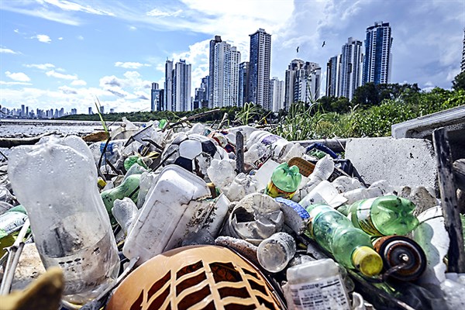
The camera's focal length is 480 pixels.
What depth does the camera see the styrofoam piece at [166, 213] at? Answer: 97.4 centimetres.
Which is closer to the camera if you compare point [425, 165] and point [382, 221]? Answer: Point [382, 221].
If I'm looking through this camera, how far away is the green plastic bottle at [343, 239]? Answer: 89.8 centimetres.
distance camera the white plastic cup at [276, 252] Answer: 91.3 centimetres.
